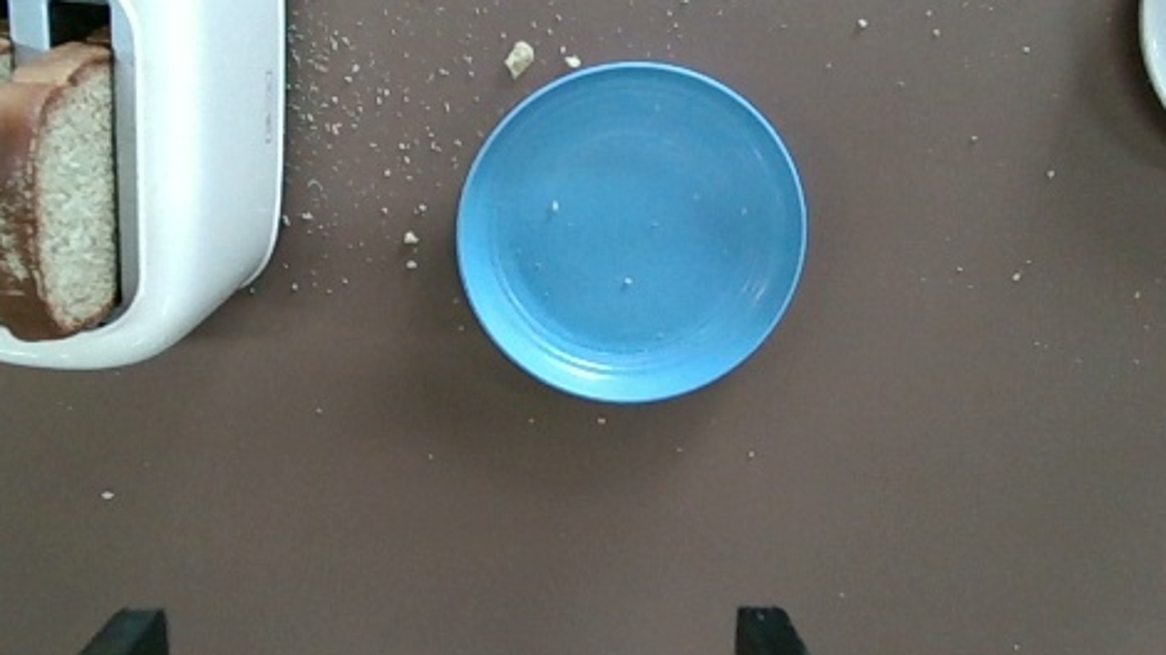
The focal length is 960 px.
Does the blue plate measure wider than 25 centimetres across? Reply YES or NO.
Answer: NO
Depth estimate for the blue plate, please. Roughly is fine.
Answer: Approx. 56 centimetres
